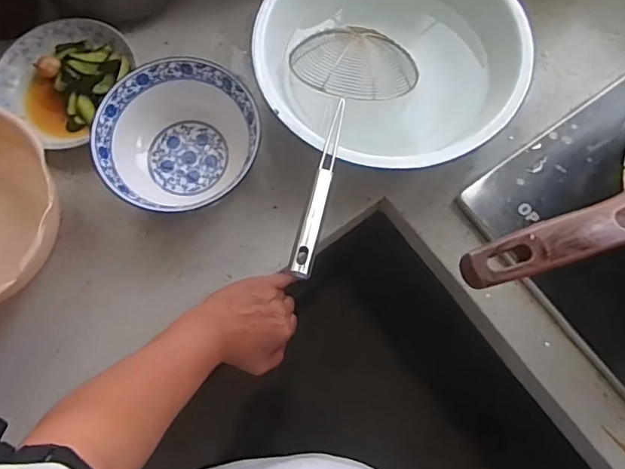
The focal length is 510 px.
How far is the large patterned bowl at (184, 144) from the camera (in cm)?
56.6
